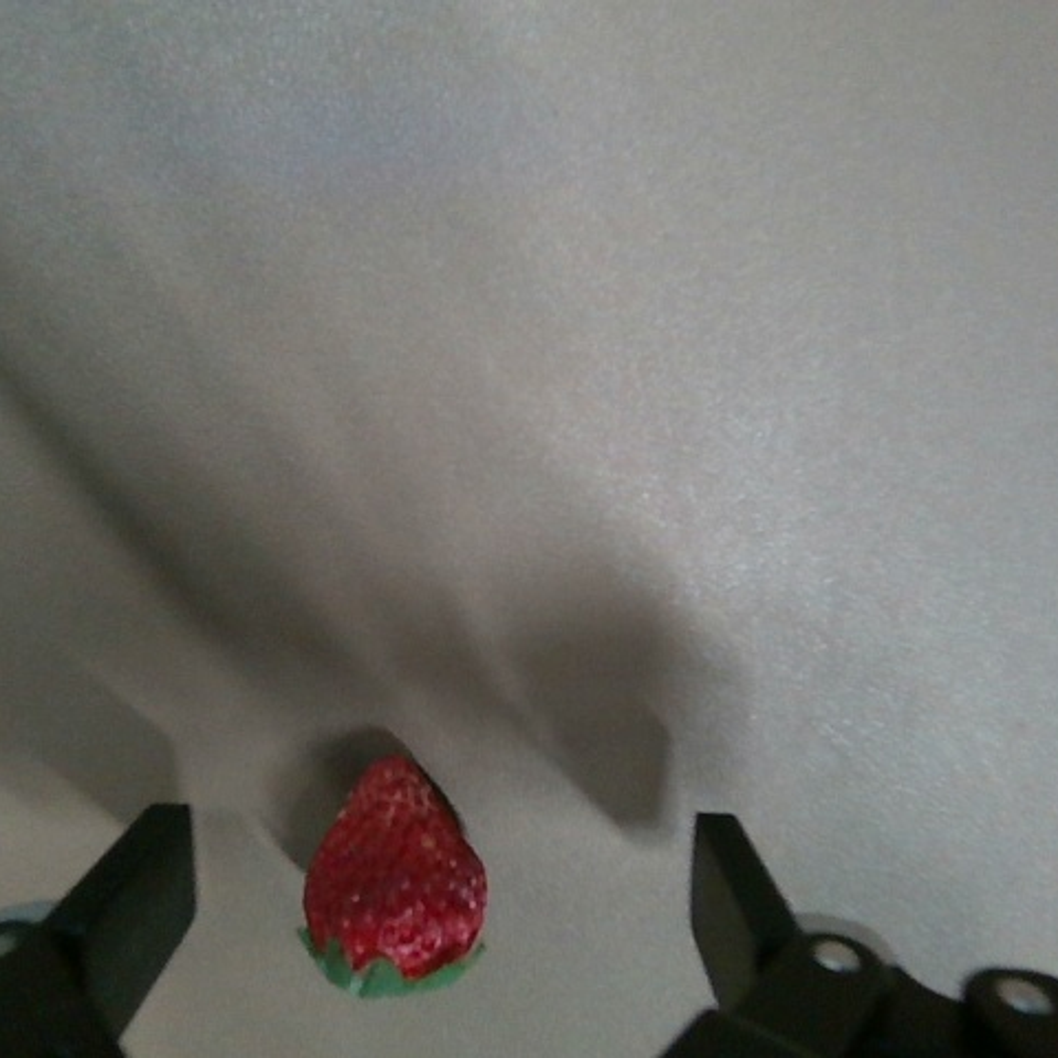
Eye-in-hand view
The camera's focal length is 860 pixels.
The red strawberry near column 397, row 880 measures 0.029m across.
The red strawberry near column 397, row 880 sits 0.130m from the camera.
